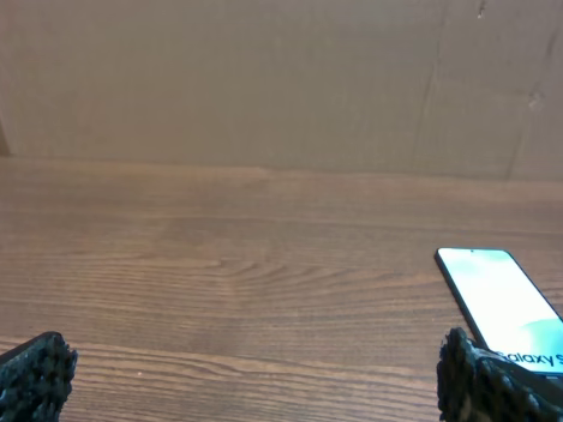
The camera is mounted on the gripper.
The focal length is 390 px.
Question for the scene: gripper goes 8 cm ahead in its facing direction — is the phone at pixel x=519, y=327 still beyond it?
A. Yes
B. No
A
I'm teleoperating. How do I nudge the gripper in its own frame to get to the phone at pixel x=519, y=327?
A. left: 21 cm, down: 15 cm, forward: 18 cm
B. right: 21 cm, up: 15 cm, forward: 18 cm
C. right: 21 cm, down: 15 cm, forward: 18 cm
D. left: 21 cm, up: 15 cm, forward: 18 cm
C
